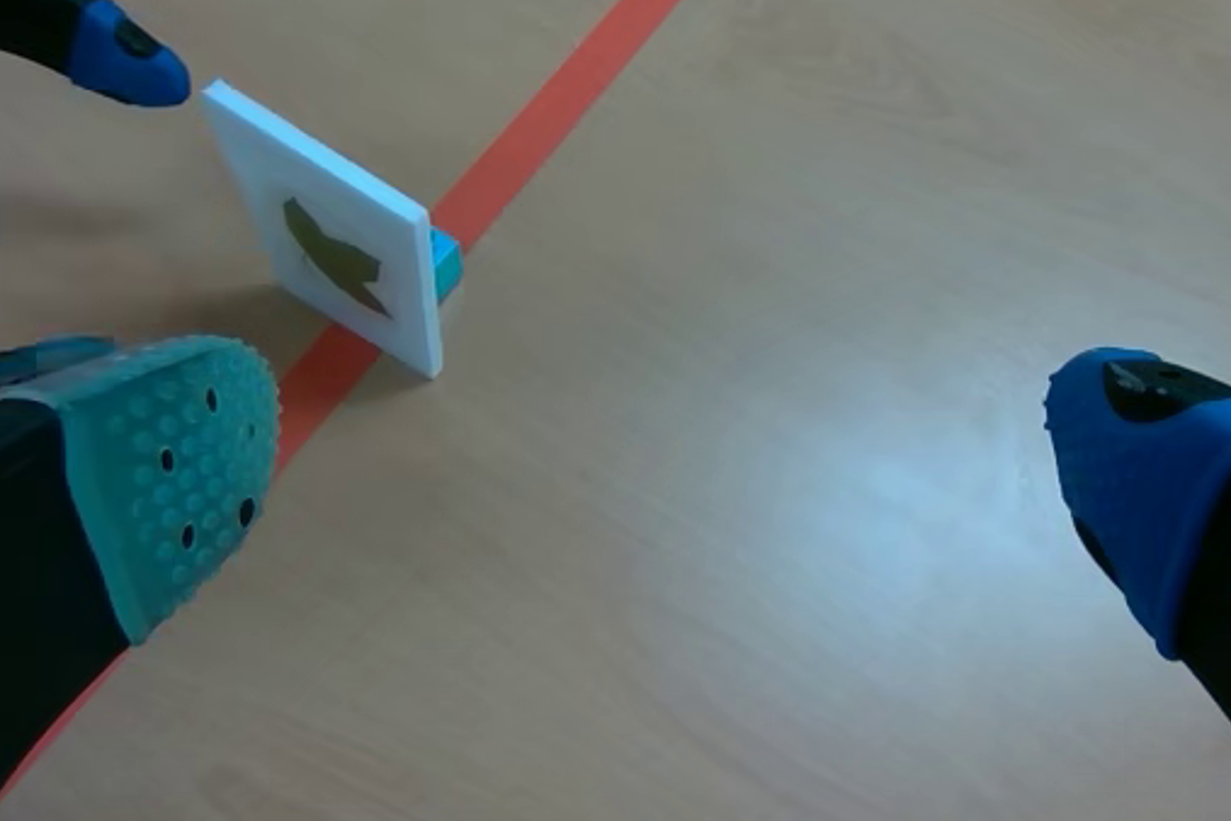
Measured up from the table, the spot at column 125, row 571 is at 203 millimetres.
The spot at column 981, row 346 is 0 millimetres above the table.
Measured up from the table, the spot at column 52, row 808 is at 0 millimetres.
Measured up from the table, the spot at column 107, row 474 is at 210 millimetres.
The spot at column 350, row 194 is 89 millimetres above the table.
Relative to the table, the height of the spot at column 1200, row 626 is 214 millimetres.
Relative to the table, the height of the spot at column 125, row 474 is 208 millimetres.
